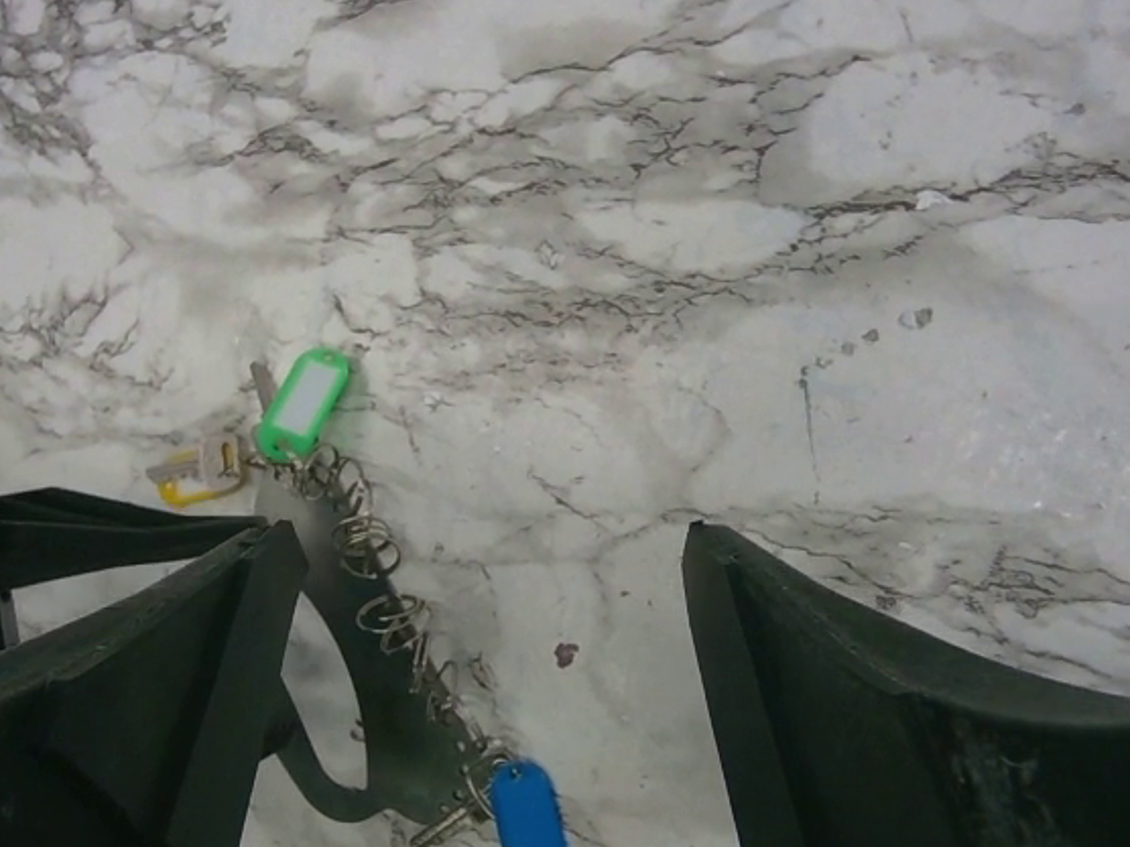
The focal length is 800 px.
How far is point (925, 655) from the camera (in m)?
0.082
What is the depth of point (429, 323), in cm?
30.4
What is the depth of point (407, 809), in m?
0.294
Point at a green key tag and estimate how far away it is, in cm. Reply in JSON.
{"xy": [303, 405], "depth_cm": 30.2}
